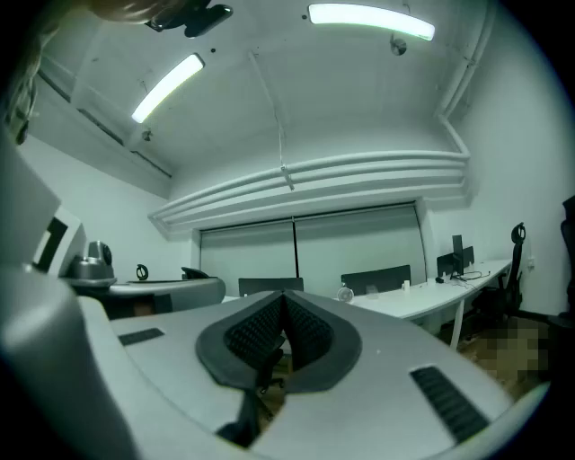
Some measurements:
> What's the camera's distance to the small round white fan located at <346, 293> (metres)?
1.01 m
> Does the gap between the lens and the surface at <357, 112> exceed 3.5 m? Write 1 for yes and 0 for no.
0
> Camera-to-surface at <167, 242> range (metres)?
2.18 m
